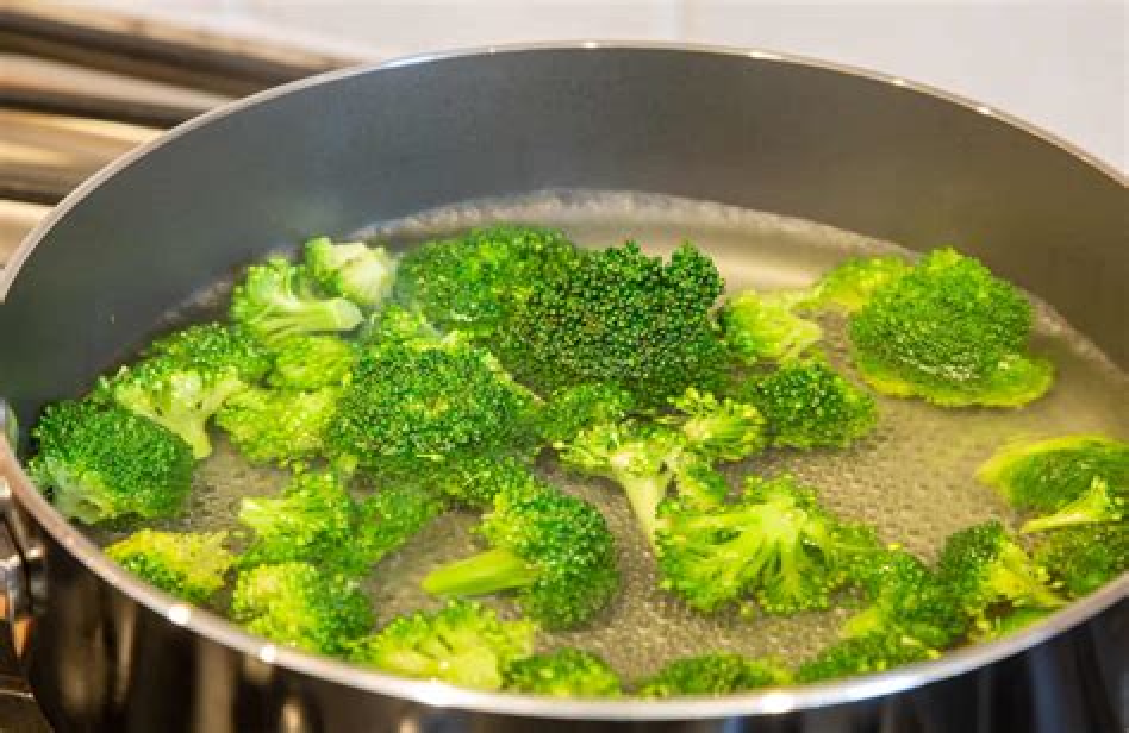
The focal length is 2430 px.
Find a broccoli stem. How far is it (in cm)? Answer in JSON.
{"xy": [482, 574], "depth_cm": 51.3}
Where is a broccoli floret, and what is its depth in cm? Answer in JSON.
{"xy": [620, 324], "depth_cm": 55.9}
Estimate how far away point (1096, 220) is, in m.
0.579
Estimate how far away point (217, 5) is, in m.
0.724
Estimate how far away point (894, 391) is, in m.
0.581
